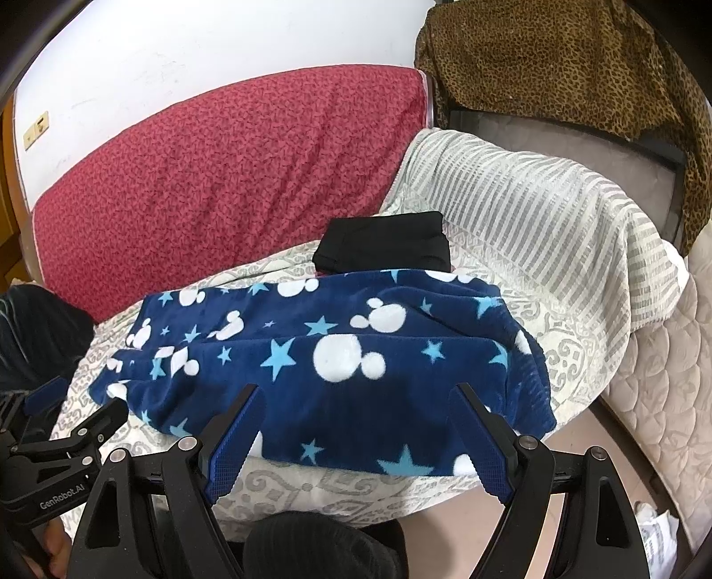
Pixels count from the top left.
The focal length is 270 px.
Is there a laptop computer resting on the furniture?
No, there is not.
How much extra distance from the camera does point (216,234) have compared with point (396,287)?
About 12.3 centimeters.
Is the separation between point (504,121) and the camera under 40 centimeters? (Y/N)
N.
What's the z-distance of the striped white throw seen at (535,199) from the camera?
About 41.2 centimeters.
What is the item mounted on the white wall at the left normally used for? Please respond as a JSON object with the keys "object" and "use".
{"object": "wall switch or socket plate", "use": "controlling or supplying electricity"}
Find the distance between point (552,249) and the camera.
About 39.8 centimeters.
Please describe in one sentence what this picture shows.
The picture shows a blue blanket with stars and white rounded shapes spread over a patterned cover on a piece of furniture, with a folded black cloth behind it and black gripper jaws in the foreground.
